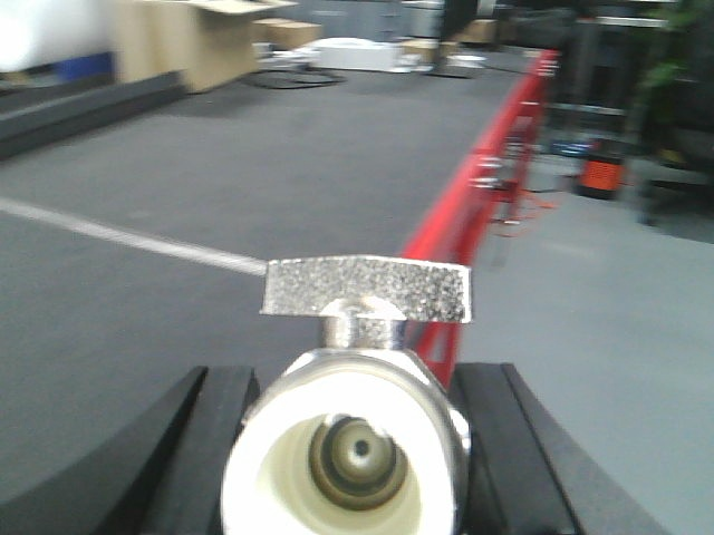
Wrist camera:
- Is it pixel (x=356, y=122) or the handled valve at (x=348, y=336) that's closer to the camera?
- The handled valve at (x=348, y=336).
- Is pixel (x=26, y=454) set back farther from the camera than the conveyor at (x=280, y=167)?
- No.
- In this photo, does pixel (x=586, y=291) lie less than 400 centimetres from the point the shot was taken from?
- Yes.
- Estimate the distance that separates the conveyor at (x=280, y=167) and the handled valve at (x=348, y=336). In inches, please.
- 41.6 inches.
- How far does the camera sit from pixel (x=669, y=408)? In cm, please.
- 159.4 centimetres.
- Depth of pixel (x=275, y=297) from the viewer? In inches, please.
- 5.7 inches.
